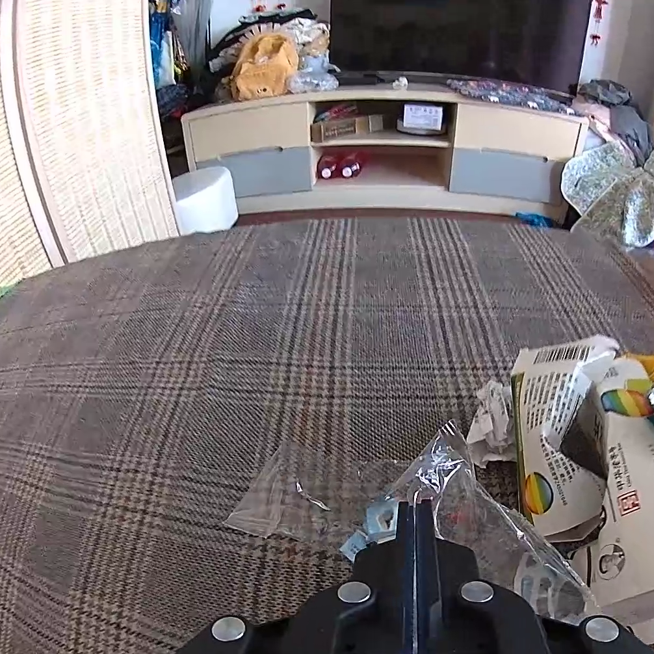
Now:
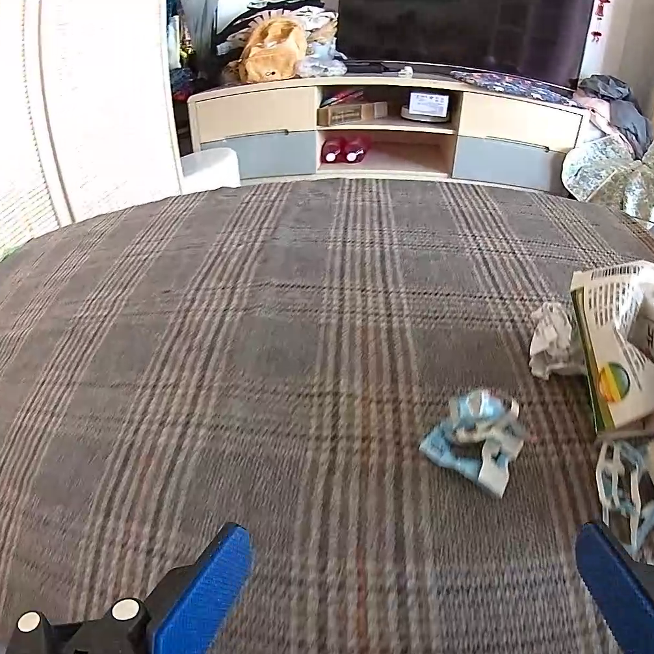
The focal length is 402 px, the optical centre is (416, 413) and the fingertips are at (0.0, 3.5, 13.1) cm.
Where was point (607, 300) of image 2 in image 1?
[542, 397]
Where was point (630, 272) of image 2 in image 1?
[577, 356]
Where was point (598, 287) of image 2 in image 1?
[537, 378]
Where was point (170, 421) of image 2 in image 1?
[131, 507]
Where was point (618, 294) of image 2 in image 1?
[555, 390]
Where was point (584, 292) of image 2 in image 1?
[523, 381]
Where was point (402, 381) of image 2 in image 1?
[334, 475]
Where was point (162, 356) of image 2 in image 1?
[125, 438]
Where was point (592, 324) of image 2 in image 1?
[524, 424]
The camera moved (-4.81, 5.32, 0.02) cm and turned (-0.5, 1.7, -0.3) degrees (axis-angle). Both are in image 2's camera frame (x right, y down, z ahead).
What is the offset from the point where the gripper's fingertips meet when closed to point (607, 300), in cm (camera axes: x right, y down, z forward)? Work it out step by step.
Same point in image 1: (542, 397)
Lens distortion: too large to triangulate
Estimated depth ≈ 19.9 cm
Right of the camera ≈ 10.6 cm
Down from the camera ≈ -6.3 cm
From the fingertips = (right, down, depth) − fingertips = (10.6, -6.3, 19.9) − (0.0, 3.5, 13.1) = (10.6, -9.8, 6.8) cm
Would closing now pinch that exact spot? no
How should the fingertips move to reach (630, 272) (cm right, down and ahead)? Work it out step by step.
Same point in image 1: (577, 356)
Lens distortion: too large to triangulate
Estimated depth ≈ 20.9 cm
Right of the camera ≈ 13.1 cm
Down from the camera ≈ -8.6 cm
From the fingertips = (right, down, depth) − fingertips = (13.1, -8.6, 20.9) − (0.0, 3.5, 13.1) = (13.1, -12.1, 7.8) cm
Would closing now pinch that exact spot? no
